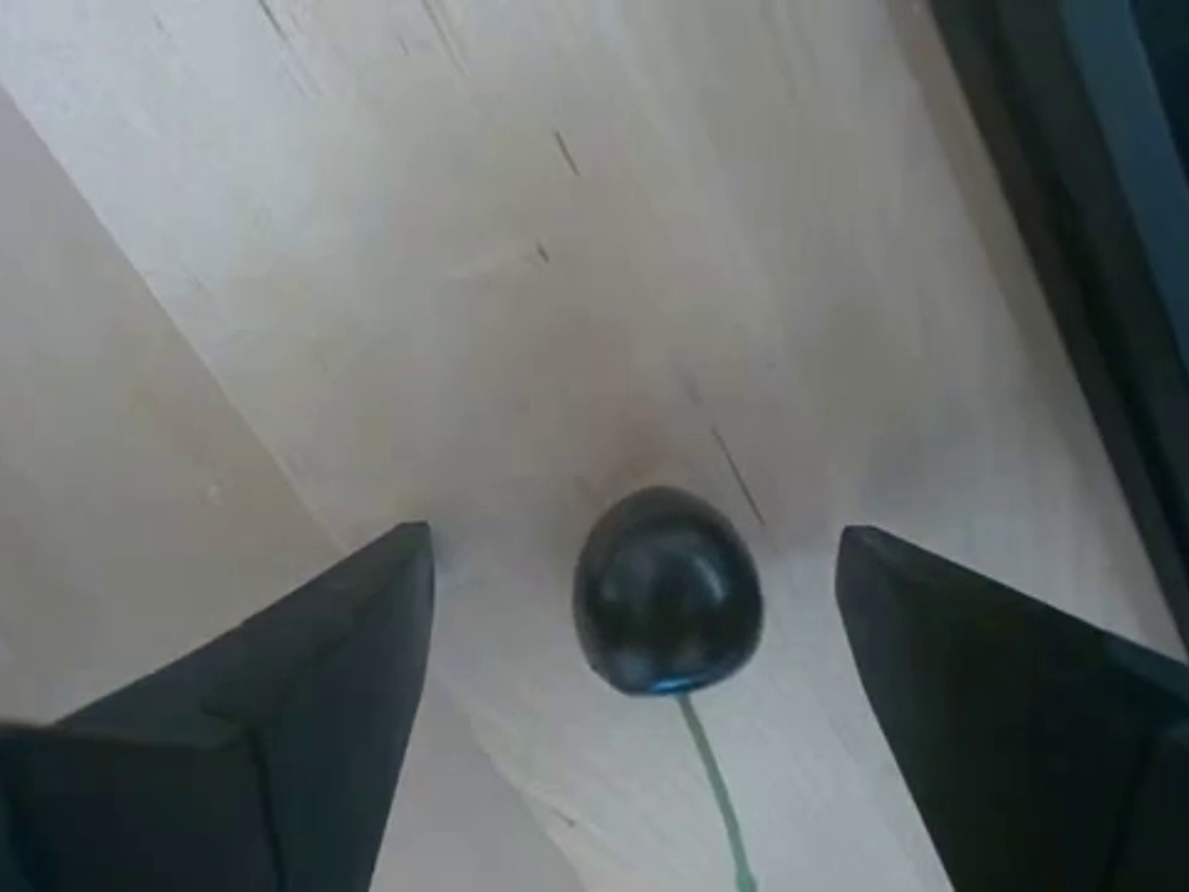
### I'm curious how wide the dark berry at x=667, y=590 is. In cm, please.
2.4 cm.

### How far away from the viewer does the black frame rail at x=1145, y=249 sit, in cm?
8.8 cm.

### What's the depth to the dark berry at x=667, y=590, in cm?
9.9 cm.

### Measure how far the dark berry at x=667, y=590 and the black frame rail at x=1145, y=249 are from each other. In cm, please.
6.6 cm.

